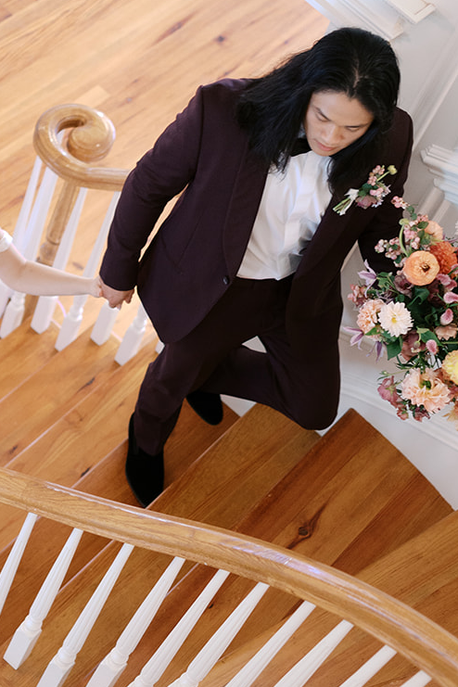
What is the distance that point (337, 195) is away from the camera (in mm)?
2716

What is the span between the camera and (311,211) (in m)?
2.78

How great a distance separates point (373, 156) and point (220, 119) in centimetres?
38

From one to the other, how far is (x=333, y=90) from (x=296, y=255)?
23.3 inches

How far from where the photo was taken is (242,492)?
3.52 metres

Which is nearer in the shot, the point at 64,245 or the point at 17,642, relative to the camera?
the point at 17,642

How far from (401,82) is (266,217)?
2.33ft

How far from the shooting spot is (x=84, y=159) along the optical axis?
11.0 ft

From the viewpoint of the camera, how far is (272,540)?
3382 millimetres

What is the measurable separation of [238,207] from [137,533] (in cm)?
99

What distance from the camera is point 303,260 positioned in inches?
112

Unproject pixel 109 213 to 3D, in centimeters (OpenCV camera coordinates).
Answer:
(-38, -42, 348)

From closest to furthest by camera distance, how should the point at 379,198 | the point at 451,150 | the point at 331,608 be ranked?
the point at 331,608, the point at 379,198, the point at 451,150

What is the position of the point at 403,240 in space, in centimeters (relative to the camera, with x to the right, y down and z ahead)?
(44, -26, 277)

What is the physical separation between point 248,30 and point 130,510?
397 centimetres

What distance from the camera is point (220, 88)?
8.64ft

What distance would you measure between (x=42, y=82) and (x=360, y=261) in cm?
226

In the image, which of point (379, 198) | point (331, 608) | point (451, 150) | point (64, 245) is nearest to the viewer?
point (331, 608)

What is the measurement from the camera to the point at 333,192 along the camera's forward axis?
2732mm

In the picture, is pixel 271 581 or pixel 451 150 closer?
pixel 271 581

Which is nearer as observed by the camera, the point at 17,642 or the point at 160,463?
the point at 17,642

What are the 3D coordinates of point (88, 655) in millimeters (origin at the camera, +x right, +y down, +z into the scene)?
(-373, 828, 2842)

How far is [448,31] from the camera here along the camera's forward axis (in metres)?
3.03
